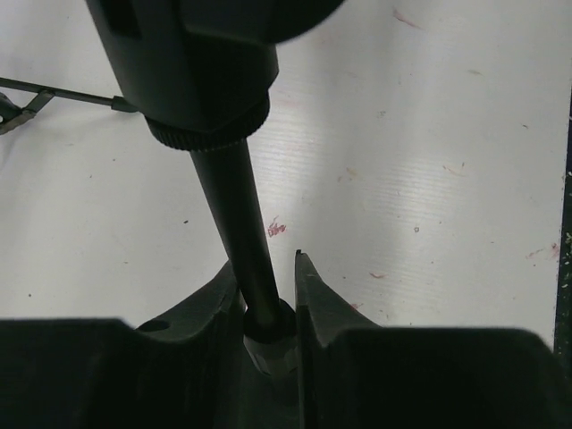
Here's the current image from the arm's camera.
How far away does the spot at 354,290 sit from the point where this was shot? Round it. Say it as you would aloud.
Twenty-nine centimetres

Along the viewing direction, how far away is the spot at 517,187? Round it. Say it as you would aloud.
Thirty centimetres

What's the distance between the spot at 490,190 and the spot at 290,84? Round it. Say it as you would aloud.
Twenty centimetres

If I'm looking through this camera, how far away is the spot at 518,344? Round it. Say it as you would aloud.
Three centimetres

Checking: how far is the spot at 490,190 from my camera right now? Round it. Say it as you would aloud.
Thirty centimetres

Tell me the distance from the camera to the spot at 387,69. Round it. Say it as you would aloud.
Thirty-two centimetres

